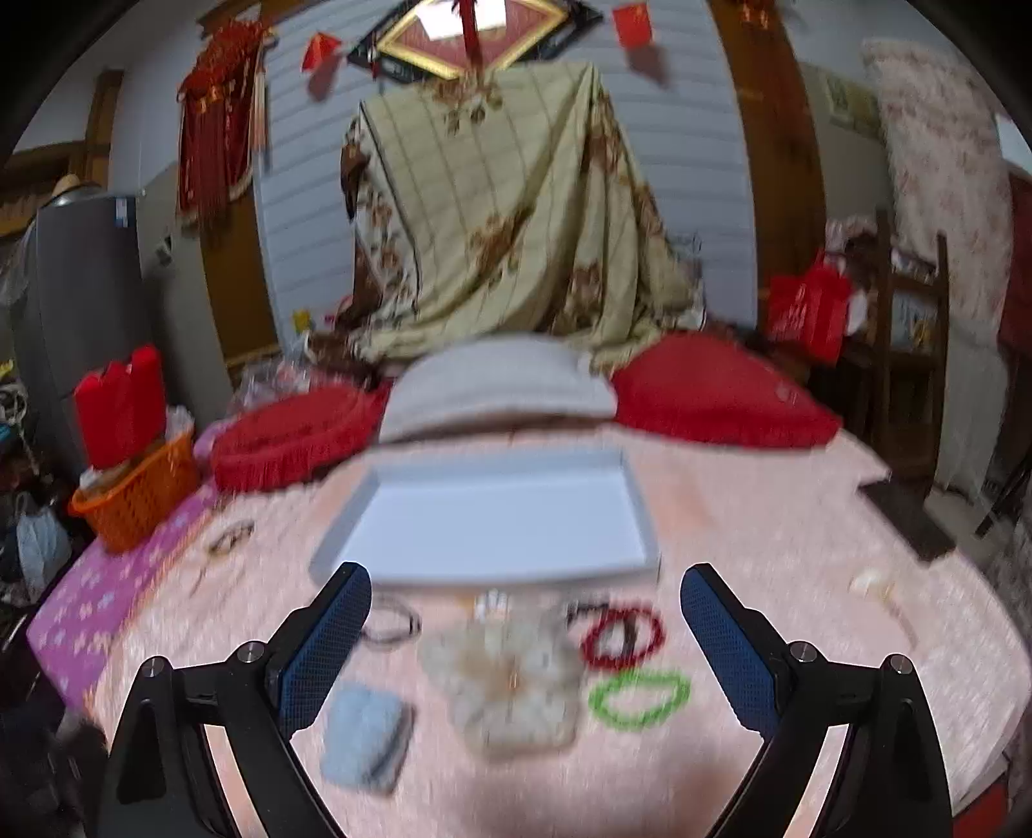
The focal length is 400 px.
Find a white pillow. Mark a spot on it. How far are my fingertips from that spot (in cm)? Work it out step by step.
Where the fingertips would meet: pixel (522, 567), depth ≈ 12.9 cm
White pillow: pixel (482, 382), depth ≈ 60.8 cm
Ahead = object depth - fingertip depth = 60.8 - 12.9 = 47.9 cm
Right of the fingertips ≈ -5.9 cm
Down from the fingertips ≈ -15.3 cm
Distance = sqrt(ahead^2 + right^2 + down^2) = sqrt(47.9^2 + (-5.9)^2 + (-15.3)^2) = 50.6 cm
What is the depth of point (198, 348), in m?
1.28
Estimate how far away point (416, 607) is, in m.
0.33
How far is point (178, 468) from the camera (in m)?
0.56
